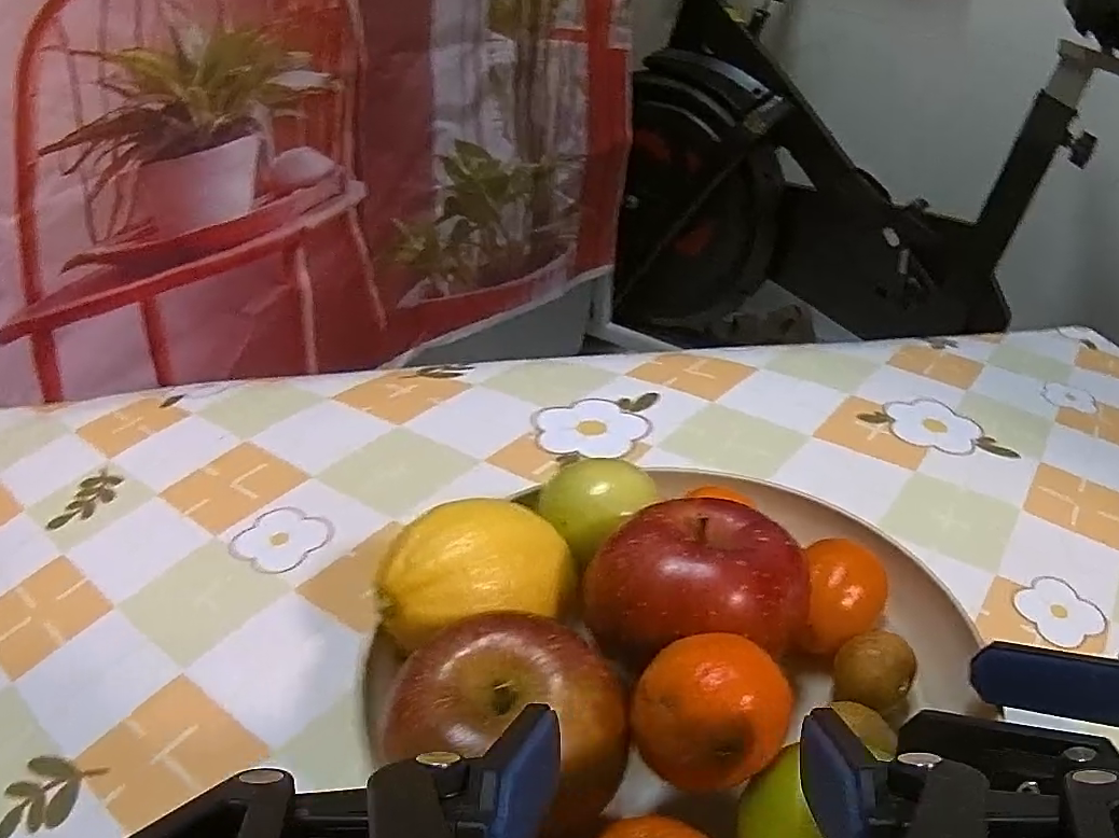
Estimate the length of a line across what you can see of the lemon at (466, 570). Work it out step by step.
Real size: about 6.0 cm
Edge pixels: (375, 592), (567, 546)
Size in pixels = sqrt((567 - 375)^2 + (592 - 546)^2) = 197 px
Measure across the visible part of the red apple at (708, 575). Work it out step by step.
Real size: about 6.7 cm
Edge pixels: (581, 577), (808, 575)
Size in pixels = sqrt((808 - 581)^2 + (577 - 575)^2) = 227 px
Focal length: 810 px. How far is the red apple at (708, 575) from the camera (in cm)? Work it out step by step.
Distance = focal length * real size / size in pixels = 810 * 6.7 / 227 = 23.9 cm
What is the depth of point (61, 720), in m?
0.219
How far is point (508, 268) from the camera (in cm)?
112.1
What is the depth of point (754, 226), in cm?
125.7
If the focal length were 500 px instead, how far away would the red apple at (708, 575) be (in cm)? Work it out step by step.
Distance = focal length * real size / size in pixels = 500 * 6.7 / 227 = 14.8 cm
